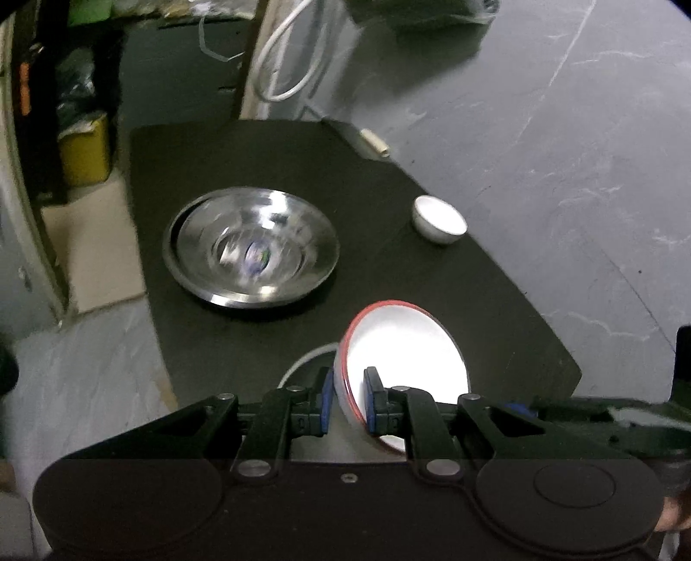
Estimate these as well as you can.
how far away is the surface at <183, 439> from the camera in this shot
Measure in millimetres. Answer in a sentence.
The estimated depth of the surface at <183, 439> from the camera is 67 millimetres.

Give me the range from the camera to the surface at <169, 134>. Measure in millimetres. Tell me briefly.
The surface at <169, 134> is at a depth of 432 millimetres.

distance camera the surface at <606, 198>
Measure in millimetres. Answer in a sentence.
The distance between the lens and the surface at <606, 198> is 320 millimetres.

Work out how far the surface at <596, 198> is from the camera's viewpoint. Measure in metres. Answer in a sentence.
Along the camera's viewing axis, the surface at <596, 198> is 0.331 metres out.

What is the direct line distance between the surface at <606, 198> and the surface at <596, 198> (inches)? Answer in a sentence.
The vector from the surface at <606, 198> to the surface at <596, 198> has a length of 0.6 inches.

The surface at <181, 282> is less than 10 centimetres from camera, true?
no

